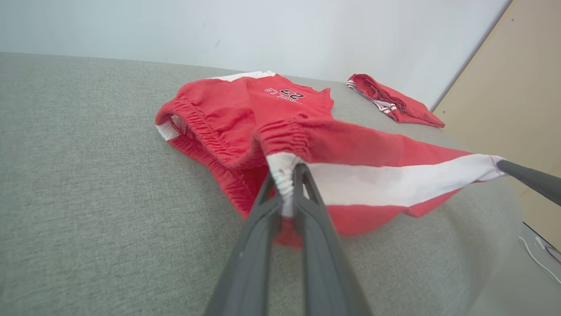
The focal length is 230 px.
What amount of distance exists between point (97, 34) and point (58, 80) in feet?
0.896

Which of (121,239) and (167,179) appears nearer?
(121,239)

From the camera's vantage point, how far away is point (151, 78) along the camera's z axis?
0.989 ft

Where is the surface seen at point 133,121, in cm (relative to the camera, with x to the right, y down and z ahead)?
(-14.4, -3.5, 22.0)

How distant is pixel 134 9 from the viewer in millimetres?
440

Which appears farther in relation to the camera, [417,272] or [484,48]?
[484,48]

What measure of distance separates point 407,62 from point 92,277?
111.6 cm

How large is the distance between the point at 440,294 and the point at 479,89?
4.388 feet

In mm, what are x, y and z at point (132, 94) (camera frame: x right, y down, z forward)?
(-168, -73, 256)

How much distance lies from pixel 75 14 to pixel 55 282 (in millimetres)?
506

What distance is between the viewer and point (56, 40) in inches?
16.08

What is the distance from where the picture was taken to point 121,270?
131mm

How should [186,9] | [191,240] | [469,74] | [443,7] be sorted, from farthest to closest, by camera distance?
[469,74]
[443,7]
[186,9]
[191,240]

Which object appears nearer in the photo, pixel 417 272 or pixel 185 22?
pixel 417 272

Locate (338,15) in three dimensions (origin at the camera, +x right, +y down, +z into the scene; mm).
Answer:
(169, -413, 654)

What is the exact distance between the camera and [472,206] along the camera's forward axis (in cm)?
32.4

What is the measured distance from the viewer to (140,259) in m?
0.139

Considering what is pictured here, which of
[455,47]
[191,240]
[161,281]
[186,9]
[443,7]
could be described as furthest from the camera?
[455,47]

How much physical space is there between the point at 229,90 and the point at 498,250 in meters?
0.394

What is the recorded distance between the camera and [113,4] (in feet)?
1.381

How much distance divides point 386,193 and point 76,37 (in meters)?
0.594

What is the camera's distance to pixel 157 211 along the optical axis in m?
0.163

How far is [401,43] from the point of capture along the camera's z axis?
32.96 inches
